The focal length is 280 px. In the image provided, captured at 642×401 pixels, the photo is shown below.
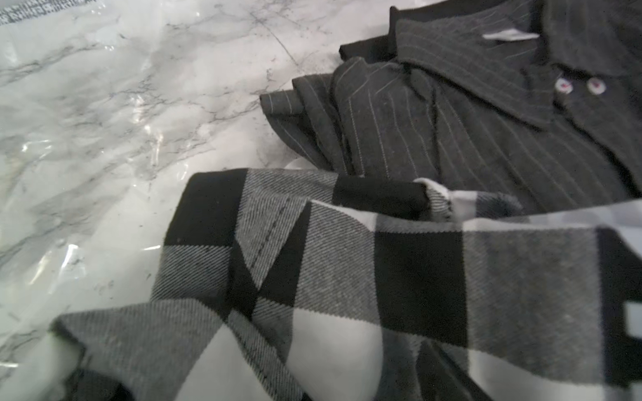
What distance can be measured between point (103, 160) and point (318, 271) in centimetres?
16.1

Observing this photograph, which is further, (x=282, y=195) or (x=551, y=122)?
(x=551, y=122)

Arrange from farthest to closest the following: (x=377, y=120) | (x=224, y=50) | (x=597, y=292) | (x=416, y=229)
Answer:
(x=224, y=50) → (x=377, y=120) → (x=416, y=229) → (x=597, y=292)

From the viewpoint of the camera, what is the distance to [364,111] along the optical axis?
0.160 metres

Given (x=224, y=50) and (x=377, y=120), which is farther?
(x=224, y=50)

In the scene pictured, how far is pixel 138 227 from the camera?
0.152 m

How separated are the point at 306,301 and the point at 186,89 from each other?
0.591 feet

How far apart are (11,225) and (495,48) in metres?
0.316

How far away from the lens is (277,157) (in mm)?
182

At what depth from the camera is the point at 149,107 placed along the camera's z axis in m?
0.190

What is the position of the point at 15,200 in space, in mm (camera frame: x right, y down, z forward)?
(-180, 0, 151)

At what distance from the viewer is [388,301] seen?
0.107 meters

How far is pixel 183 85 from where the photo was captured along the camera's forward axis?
20.2cm

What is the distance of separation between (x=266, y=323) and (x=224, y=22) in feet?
0.806

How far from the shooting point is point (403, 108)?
16.7 cm

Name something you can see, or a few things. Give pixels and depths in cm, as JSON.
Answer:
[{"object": "dark pinstriped shirt", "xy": [500, 110], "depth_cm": 17.3}, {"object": "folded shirt", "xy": [371, 289], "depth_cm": 10.6}]

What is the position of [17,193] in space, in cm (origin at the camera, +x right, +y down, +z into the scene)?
(-18.0, -0.4, 15.2)

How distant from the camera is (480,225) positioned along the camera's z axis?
0.104 m
